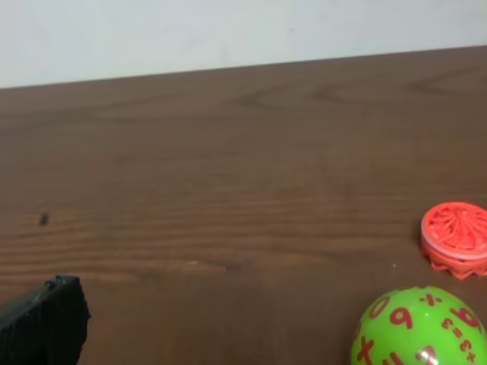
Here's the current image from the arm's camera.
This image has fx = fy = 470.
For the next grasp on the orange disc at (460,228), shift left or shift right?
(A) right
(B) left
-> A
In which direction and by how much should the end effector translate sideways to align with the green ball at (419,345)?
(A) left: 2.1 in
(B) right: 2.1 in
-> B
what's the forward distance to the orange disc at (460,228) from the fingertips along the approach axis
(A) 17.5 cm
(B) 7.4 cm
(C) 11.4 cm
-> A
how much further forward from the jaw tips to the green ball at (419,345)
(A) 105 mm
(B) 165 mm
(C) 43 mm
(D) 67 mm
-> D
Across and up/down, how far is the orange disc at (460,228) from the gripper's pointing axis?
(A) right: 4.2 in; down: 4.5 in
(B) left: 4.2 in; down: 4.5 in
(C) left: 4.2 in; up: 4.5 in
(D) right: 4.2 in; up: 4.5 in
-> A
